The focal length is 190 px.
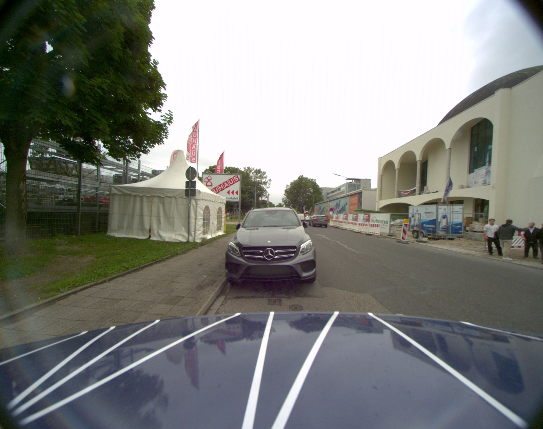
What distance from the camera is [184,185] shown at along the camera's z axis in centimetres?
916

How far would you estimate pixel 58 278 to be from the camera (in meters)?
4.15

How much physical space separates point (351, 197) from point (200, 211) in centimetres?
4293

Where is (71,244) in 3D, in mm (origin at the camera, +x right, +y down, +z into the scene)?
(-7537, 1029, 7159)

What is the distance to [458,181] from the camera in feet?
65.8

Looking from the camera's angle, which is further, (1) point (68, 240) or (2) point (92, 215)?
(2) point (92, 215)

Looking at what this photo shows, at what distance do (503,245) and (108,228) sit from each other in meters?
18.8

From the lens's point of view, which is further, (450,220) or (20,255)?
(450,220)

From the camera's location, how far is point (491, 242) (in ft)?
29.7

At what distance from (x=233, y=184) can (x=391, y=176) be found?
1062 inches

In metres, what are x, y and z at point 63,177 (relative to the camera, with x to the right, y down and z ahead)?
(-8.73, -1.64, 7.95)

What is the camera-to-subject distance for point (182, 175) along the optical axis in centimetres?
976

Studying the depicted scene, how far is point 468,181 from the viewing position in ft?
63.1

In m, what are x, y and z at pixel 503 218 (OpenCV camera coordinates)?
(17.91, 0.15, 14.78)

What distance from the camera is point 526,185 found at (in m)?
13.5

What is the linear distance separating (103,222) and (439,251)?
59.2ft

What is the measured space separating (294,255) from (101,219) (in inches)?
440

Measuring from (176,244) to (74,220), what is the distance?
446 cm

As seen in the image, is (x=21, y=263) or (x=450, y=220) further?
(x=450, y=220)

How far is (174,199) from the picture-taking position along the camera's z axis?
27.1ft

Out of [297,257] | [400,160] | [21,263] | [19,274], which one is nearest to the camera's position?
[297,257]

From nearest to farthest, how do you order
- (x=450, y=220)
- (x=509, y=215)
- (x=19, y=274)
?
1. (x=19, y=274)
2. (x=450, y=220)
3. (x=509, y=215)

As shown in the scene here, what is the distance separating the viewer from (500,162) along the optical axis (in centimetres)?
1473
